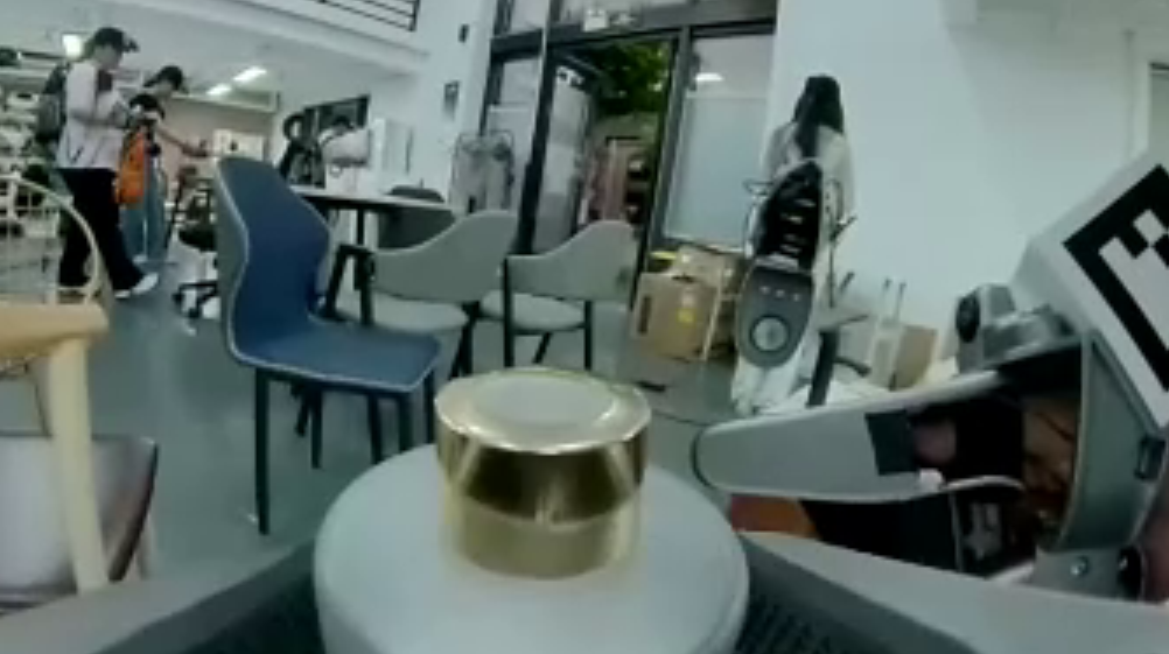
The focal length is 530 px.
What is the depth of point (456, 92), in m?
5.621
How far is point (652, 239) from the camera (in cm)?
452.0
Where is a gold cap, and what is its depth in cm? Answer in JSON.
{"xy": [540, 466], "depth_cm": 5.7}
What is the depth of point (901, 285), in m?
2.696
